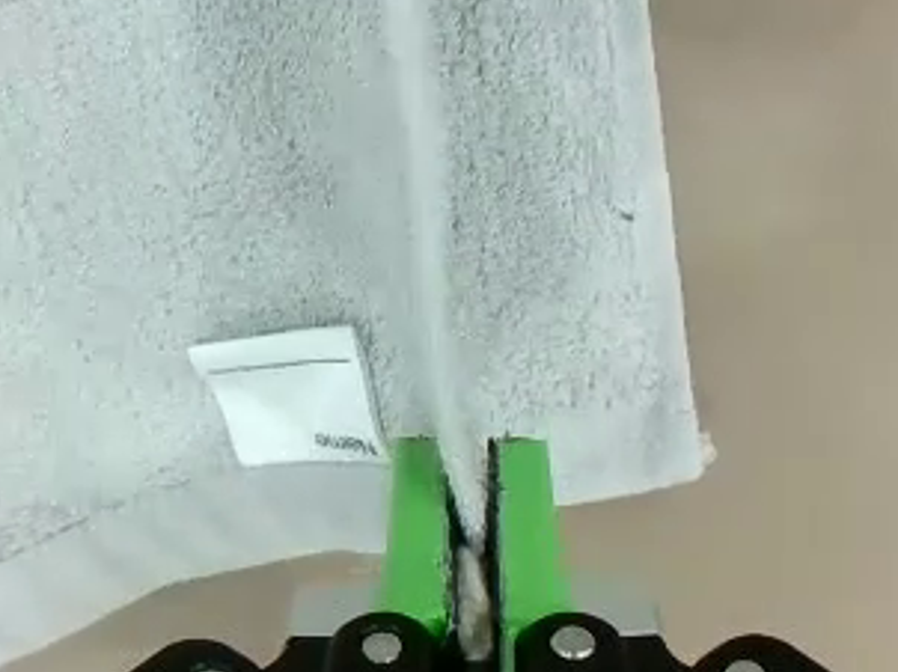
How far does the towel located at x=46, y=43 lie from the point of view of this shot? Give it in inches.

That's 6 in.

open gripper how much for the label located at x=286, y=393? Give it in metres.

roughly 0.03 m

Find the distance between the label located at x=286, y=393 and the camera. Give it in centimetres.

Somewhere near 19 cm.

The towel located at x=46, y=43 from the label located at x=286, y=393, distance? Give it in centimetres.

My estimate is 7 cm.

